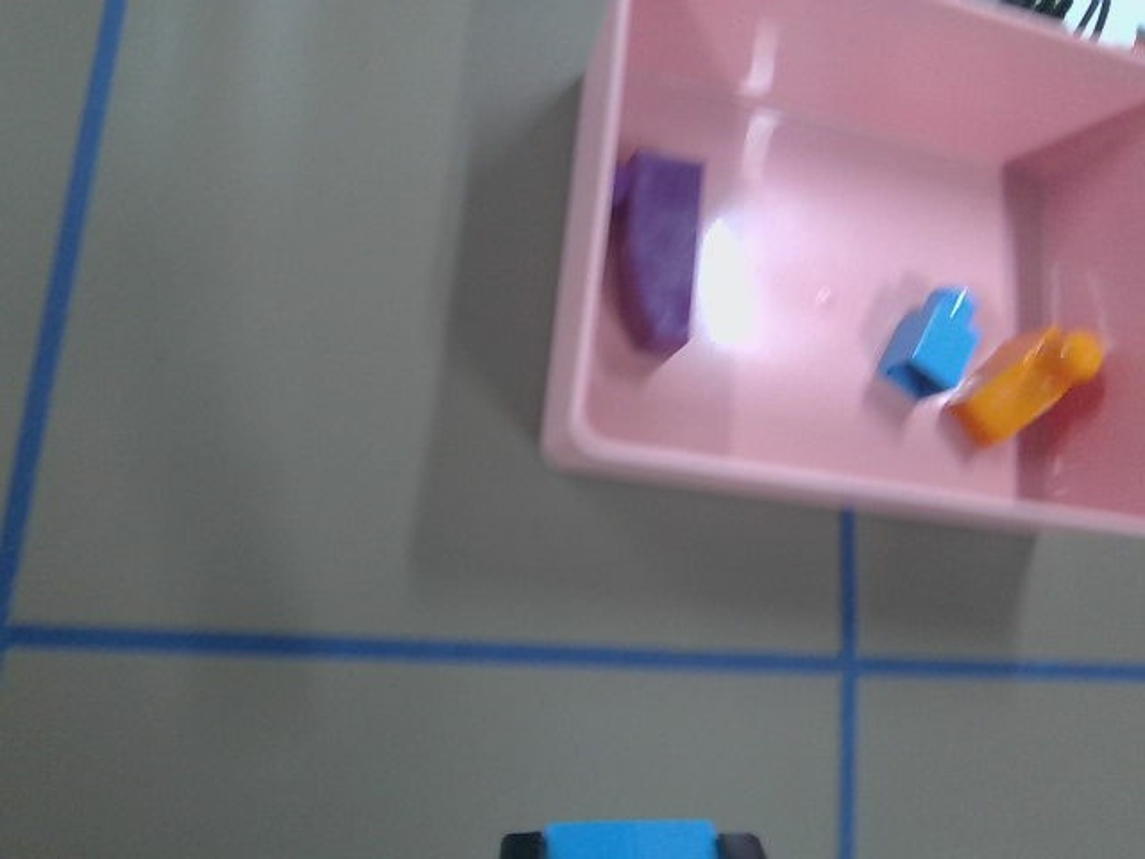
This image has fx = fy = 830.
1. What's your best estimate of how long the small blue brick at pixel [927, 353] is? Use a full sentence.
Measured along its longest side, the small blue brick at pixel [927, 353] is about 0.063 m.
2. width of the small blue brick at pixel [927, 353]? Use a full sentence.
The small blue brick at pixel [927, 353] is approximately 0.041 m in width.
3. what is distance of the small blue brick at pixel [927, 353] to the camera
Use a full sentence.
Relative to the camera, the small blue brick at pixel [927, 353] sits at a depth of 0.448 m.
